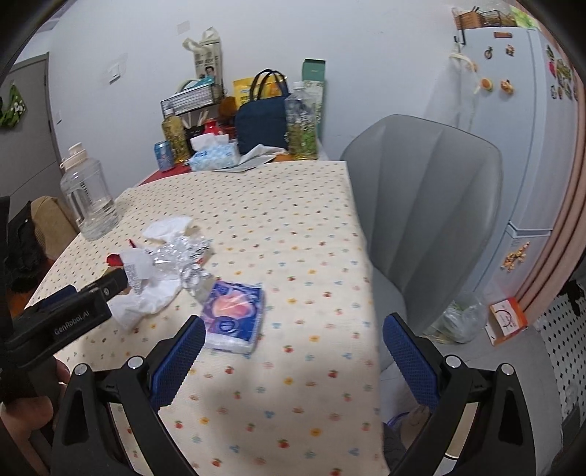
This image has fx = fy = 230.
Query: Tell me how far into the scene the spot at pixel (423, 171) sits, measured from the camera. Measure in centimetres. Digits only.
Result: 47.6
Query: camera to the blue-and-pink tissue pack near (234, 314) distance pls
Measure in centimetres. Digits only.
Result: 20.4
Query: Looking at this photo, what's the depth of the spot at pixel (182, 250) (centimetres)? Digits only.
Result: 26.9
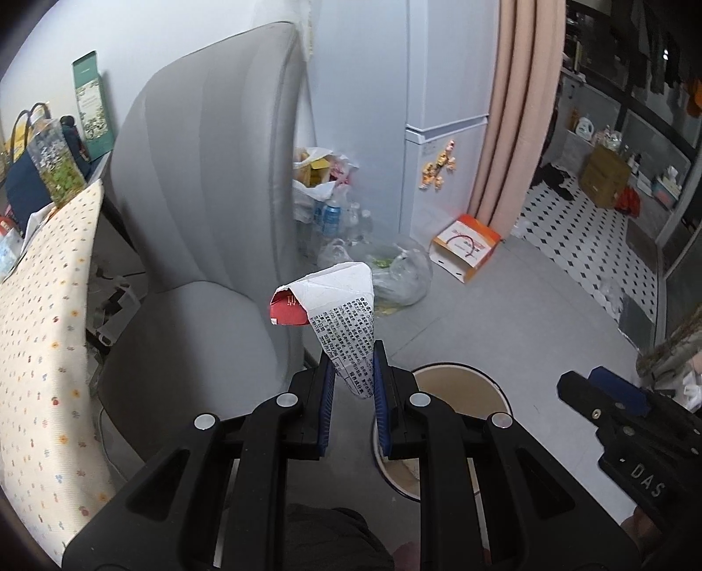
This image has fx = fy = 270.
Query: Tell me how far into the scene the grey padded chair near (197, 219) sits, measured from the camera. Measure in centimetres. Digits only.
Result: 42.4
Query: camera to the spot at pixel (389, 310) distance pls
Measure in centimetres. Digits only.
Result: 94.2
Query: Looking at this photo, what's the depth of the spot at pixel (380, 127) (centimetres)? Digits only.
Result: 72.0
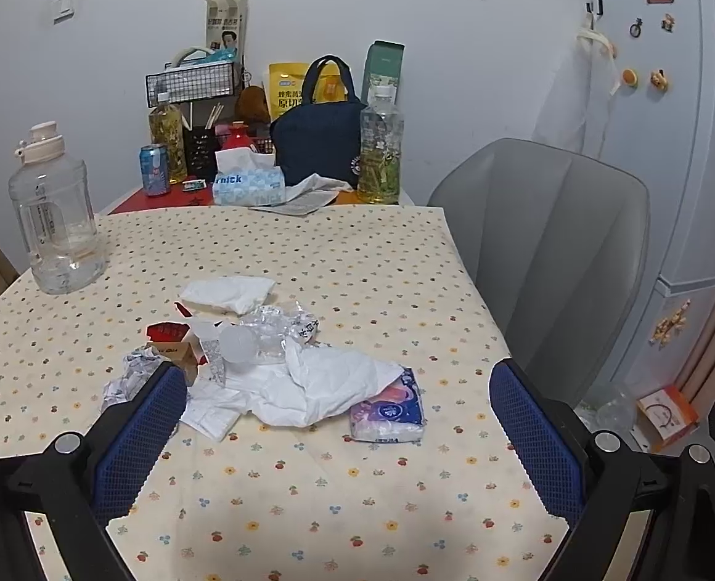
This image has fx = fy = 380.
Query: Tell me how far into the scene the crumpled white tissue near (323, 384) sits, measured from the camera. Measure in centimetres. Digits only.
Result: 28.5
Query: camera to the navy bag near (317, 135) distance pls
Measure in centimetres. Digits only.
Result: 73.6
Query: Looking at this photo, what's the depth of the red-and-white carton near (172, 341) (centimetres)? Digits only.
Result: 31.0
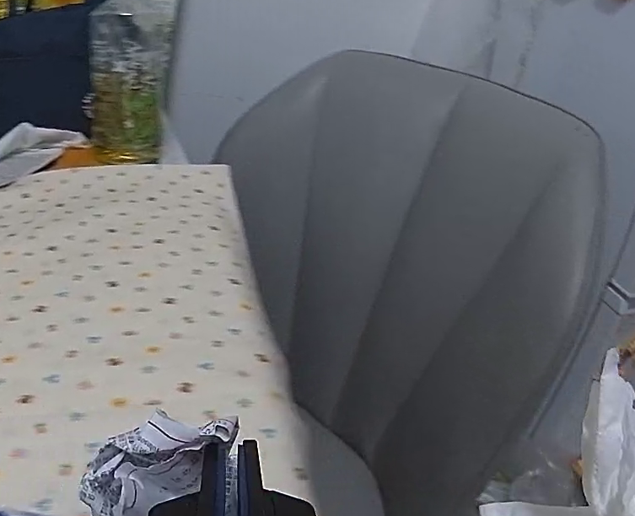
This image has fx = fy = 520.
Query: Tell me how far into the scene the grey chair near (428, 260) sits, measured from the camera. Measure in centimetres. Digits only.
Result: 55.3
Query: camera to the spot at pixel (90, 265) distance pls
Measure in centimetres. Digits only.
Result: 36.7
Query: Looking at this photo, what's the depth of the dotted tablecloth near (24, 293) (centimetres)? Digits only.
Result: 32.2
